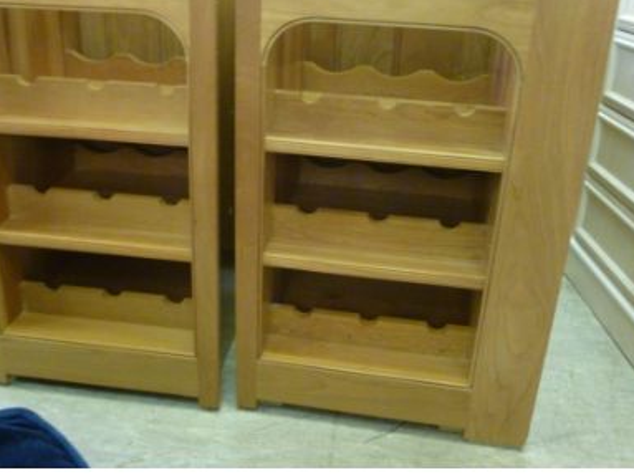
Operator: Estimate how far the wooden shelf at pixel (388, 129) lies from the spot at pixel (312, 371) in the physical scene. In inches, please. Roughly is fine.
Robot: 17
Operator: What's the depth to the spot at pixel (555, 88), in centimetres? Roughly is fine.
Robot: 131
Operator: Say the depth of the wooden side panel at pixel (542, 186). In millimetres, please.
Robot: 1362
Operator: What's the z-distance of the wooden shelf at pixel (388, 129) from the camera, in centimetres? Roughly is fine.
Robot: 142
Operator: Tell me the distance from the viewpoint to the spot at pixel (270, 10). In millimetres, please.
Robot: 1336
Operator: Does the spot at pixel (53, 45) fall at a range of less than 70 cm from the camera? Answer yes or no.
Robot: No.
